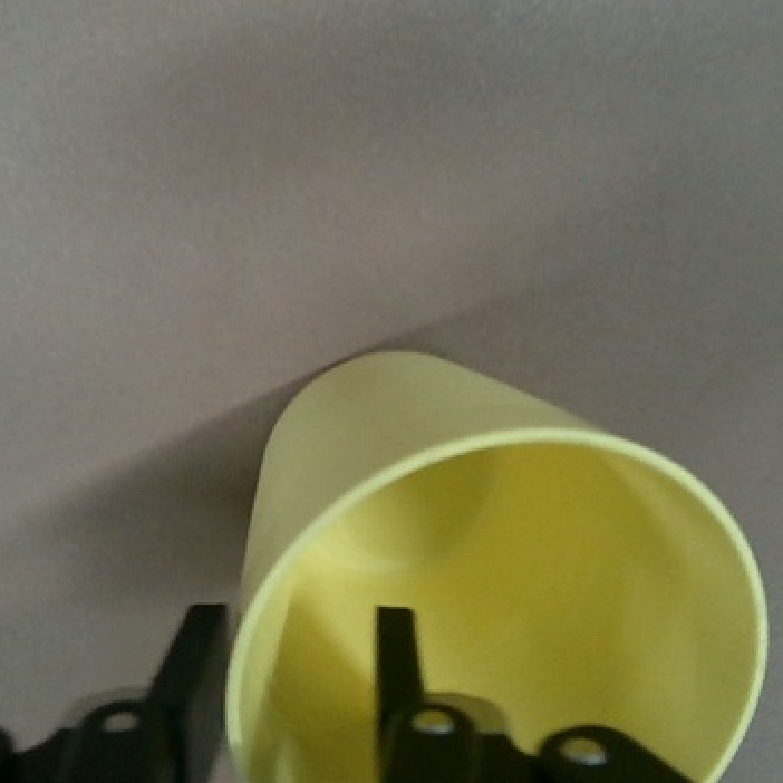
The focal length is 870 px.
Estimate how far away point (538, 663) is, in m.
0.17
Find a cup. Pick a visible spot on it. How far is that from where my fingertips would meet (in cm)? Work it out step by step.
Where the fingertips would meet: at (298, 691), depth ≈ 16.4 cm
Cup: at (576, 576), depth ≈ 16.7 cm
Forward = object depth − fingertip depth = 16.7 − 16.4 = 0.3 cm
Right of the fingertips ≈ 5.3 cm
Down from the fingertips ≈ -2.1 cm
Total distance = √(forward² + right² + down²) = √(0.3² + 5.3² + (-2.1)²) = 5.7 cm
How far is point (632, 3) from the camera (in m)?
0.18
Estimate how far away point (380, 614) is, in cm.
15.5
